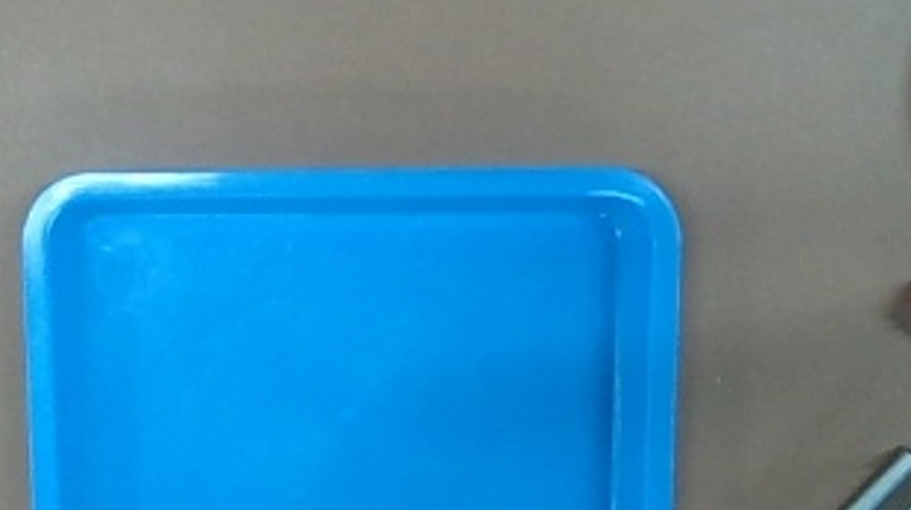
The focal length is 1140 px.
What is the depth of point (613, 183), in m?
0.565
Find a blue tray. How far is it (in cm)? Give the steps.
Location: (350, 411)
Endpoints: (33, 420), (672, 420)
Size in pixels = 672 - 33 = 639 px
True size ≈ 33.2 cm
Depth = focal length * true size / size in pixels = 1140 * 33.2 / 639 = 59.2 cm
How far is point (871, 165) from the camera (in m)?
0.591
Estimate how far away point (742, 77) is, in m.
0.588
